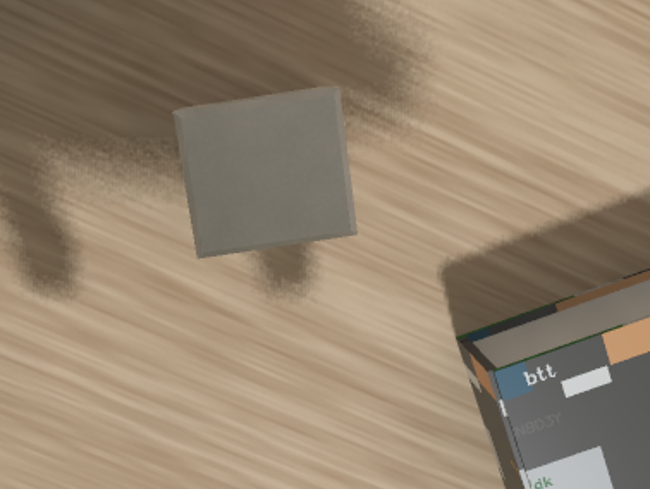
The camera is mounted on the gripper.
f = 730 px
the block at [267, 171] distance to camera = 0.123 meters
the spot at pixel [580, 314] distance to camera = 0.160 meters
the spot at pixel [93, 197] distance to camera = 0.146 meters
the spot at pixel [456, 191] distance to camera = 0.156 meters
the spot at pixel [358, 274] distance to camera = 0.157 meters
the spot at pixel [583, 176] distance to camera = 0.159 meters
